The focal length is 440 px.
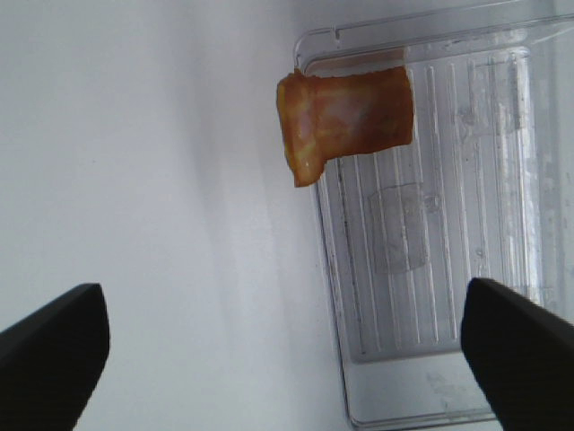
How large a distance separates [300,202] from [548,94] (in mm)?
148

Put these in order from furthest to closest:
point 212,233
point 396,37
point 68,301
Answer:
point 212,233
point 396,37
point 68,301

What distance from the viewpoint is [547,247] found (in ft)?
0.84

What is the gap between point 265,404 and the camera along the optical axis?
28.1cm

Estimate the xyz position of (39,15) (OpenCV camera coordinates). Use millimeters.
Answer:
(-134, -98, 244)

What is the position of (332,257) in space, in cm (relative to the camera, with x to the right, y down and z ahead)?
(2.8, 3.7, 26.4)

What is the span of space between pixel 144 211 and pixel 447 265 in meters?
0.18

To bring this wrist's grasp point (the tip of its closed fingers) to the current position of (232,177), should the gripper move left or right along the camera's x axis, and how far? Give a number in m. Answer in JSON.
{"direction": "left", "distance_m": 0.031}

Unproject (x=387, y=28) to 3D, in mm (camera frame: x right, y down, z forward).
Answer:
(55, -91, 241)

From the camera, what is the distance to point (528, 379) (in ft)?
0.31

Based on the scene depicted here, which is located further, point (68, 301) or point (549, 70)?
point (549, 70)

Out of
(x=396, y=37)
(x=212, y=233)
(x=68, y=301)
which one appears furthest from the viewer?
(x=212, y=233)

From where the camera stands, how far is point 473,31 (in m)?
0.24

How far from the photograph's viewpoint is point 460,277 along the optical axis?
0.27 meters

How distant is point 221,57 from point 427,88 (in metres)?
0.12

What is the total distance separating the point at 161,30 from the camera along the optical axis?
24.4cm

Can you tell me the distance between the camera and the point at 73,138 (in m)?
0.25

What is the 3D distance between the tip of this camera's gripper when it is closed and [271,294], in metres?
0.15

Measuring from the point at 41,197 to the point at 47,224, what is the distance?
0.02m

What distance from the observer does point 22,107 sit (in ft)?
0.83

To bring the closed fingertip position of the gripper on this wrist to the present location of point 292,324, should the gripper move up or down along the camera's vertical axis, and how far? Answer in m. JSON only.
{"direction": "down", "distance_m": 0.047}

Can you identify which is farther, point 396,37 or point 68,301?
point 396,37

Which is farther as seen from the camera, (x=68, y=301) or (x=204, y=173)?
(x=204, y=173)

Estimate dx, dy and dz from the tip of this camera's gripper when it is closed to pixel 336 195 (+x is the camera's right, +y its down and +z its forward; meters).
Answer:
(0.030, -0.032, 0.136)

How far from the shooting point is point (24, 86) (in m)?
0.25

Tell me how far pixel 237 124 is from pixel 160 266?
0.317 ft
